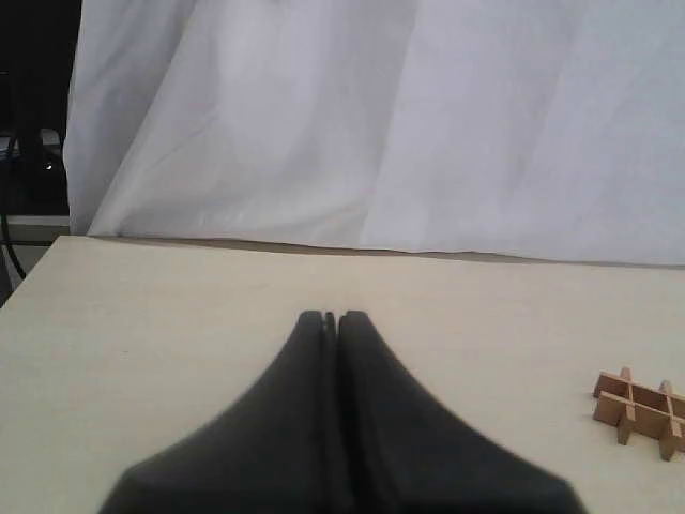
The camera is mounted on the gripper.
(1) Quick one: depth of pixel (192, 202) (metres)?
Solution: About 0.643 m.
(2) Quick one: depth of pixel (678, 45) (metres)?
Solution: About 0.610 m.
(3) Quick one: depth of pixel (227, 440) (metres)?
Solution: About 0.065 m.
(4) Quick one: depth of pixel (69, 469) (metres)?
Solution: About 0.343 m.
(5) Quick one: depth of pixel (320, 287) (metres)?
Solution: About 0.589 m.
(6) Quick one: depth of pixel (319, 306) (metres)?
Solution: About 0.551 m.
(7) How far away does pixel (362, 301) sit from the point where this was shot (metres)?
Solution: About 0.569 m.
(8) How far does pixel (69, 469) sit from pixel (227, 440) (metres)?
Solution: About 0.346 m.
